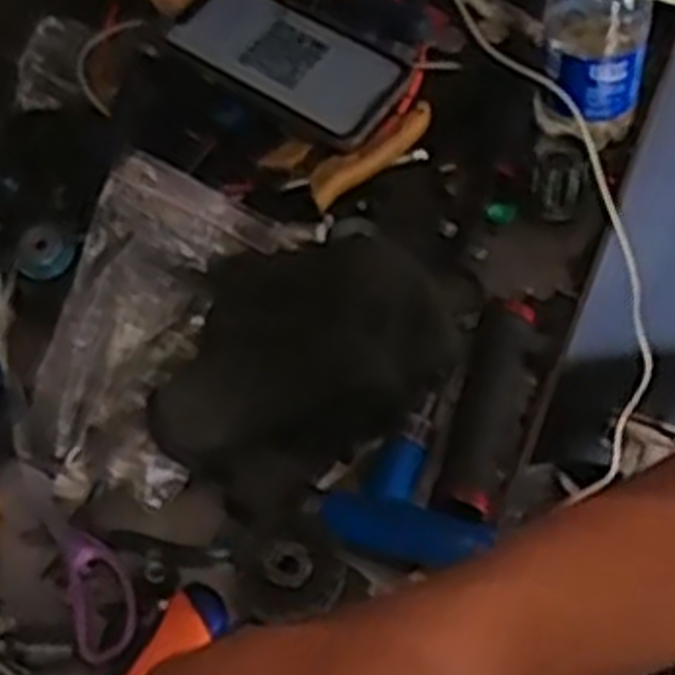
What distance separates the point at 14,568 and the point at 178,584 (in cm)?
8.9

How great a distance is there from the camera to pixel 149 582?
63.5 cm

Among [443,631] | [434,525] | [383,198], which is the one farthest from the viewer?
[383,198]

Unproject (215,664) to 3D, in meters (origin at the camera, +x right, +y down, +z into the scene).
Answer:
(-0.034, 0.090, 0.343)

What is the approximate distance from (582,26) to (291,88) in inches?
7.97

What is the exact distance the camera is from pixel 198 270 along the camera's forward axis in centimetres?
66.4

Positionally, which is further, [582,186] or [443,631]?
[582,186]

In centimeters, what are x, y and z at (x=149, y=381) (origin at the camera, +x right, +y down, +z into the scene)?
(-10.3, 2.4, 66.4)

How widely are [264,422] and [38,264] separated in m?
0.171

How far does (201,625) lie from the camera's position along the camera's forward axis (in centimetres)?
60.5

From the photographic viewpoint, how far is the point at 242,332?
0.656 meters

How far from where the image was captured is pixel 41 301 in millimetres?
717

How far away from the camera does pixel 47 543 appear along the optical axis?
2.138 feet

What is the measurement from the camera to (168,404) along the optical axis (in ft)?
2.130

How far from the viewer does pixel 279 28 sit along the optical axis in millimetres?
740

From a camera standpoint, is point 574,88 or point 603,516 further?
point 574,88

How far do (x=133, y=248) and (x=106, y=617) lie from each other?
0.631 ft

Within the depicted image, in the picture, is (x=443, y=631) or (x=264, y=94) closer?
(x=443, y=631)

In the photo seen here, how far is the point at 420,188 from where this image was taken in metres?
0.734

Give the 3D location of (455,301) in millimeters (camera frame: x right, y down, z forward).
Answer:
(71, -22, 749)

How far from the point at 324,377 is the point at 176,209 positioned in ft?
0.399

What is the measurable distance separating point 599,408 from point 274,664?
1.008m

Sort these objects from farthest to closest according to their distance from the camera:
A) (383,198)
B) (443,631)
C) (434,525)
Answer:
(383,198)
(434,525)
(443,631)
